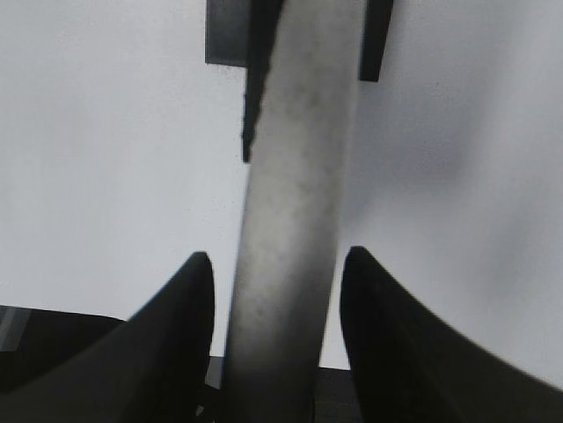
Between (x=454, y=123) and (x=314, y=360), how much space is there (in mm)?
161

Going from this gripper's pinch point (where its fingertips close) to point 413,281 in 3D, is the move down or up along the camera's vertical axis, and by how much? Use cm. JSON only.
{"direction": "down", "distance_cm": 2.4}

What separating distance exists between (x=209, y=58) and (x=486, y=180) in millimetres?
148

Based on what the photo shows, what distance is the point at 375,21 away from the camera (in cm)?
18.5

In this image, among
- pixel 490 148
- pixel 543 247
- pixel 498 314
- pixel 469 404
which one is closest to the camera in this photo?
pixel 469 404

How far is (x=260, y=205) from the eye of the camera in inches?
2.71

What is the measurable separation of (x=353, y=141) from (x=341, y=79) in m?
0.150

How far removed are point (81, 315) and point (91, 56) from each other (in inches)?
7.33

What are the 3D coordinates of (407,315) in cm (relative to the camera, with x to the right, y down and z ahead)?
(2.4, 2.4, 8.5)

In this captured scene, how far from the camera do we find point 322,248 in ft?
0.237

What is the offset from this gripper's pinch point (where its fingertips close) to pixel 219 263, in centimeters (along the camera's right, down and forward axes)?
(-3.6, 1.4, 12.7)

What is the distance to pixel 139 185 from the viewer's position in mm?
228

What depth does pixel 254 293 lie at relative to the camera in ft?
0.239

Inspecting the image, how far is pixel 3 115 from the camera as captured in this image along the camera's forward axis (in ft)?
0.699

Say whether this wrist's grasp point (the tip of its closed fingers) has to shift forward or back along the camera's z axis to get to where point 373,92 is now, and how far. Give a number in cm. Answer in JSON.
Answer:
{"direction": "forward", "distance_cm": 8.1}

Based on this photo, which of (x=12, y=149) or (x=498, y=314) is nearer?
(x=12, y=149)

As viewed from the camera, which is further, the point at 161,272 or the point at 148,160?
the point at 161,272

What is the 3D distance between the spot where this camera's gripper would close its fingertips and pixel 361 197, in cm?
11.6

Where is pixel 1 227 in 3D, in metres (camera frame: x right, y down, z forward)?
(-0.157, 0.018, 0.242)

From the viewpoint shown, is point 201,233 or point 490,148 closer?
point 490,148

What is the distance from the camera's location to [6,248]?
24.8cm

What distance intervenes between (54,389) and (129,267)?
0.651 ft

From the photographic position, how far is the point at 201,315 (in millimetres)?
104

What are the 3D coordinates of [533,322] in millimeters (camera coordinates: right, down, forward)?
(150, 76, 260)

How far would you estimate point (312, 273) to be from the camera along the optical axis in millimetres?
73

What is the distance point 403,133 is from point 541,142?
6.6 centimetres

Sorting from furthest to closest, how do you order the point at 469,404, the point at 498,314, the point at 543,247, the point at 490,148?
the point at 498,314
the point at 543,247
the point at 490,148
the point at 469,404
